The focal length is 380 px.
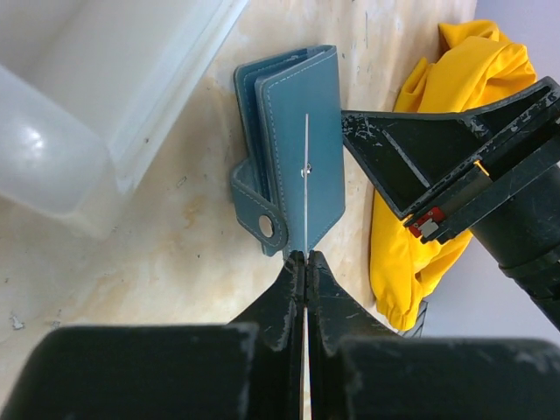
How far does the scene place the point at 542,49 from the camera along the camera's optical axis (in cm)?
55.3

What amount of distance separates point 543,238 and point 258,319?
0.17m

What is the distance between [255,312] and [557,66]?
2.201 ft

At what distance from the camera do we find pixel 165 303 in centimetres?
16.4

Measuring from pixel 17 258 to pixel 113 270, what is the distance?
0.03 m

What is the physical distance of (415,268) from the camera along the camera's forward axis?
1.269 ft

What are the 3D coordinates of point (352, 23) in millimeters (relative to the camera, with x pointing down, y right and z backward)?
(-123, 48, -246)

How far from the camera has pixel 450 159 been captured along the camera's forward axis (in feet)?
0.67

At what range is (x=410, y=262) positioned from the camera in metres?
0.35

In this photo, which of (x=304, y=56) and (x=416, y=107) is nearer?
(x=304, y=56)

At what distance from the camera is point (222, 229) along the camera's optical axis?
0.18 m

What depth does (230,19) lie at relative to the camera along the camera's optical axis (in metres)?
0.12

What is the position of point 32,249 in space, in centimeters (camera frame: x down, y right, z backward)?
(1.2, -7.3, -11.7)

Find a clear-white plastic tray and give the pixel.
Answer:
(34, 105)

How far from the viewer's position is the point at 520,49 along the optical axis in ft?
1.00

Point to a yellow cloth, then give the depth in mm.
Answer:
[445,61], 337 mm

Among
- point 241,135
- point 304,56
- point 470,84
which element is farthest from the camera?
point 470,84

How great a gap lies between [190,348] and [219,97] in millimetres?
145

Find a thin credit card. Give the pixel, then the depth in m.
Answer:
(306, 175), 0.197 m

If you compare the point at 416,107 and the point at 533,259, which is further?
the point at 416,107
